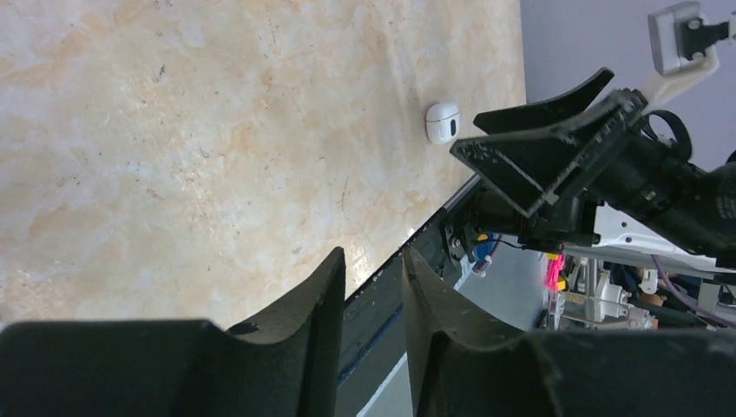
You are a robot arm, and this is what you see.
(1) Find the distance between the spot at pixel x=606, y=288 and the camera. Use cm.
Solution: 129.0 cm.
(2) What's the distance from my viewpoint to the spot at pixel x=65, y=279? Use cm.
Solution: 19.1 cm.
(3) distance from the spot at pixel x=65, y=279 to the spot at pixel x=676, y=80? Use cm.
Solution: 38.4 cm.
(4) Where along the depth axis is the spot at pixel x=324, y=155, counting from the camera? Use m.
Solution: 0.317 m.
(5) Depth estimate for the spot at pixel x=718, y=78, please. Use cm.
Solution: 53.3 cm.
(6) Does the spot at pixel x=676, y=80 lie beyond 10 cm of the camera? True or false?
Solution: True.
